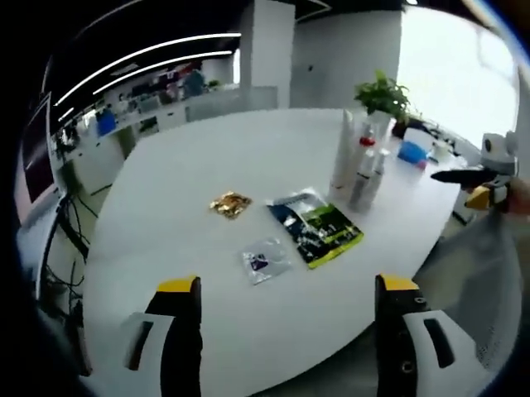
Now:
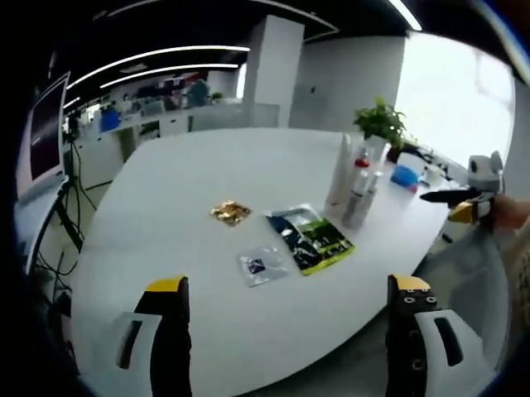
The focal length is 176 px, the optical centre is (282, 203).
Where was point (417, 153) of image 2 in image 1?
[423, 128]
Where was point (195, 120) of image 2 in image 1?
[191, 110]
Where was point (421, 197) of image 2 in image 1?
[431, 176]
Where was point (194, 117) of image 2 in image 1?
[190, 108]
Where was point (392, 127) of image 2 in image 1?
[395, 102]
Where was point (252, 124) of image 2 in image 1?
[252, 108]
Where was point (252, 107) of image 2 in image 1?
[249, 92]
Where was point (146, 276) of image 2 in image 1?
[151, 280]
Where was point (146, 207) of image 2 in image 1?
[146, 208]
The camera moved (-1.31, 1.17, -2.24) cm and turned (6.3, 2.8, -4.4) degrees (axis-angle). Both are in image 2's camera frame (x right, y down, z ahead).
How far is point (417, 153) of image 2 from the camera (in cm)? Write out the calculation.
In image 1: (423, 128)
Lens distortion: too large to triangulate
Estimated depth ~ 102.0 cm
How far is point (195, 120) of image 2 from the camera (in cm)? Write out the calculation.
In image 1: (191, 110)
Lens distortion: too large to triangulate
Estimated depth ~ 101.0 cm
